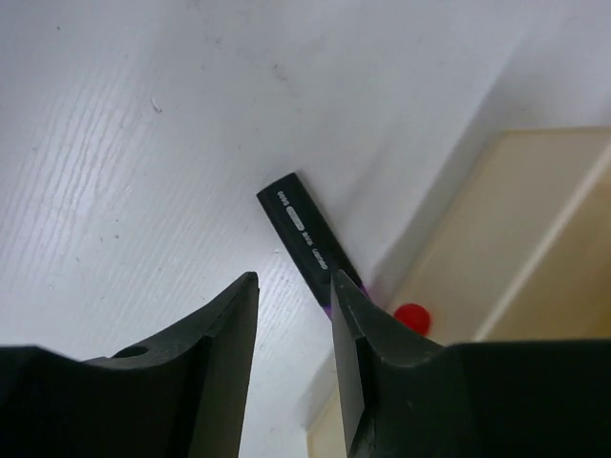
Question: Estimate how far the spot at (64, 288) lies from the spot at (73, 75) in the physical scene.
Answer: Straight line: 4.4 in.

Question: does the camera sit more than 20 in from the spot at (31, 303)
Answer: no

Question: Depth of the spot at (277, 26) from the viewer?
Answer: Approximately 7.2 in.

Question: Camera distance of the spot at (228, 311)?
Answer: Its depth is about 4.1 in.

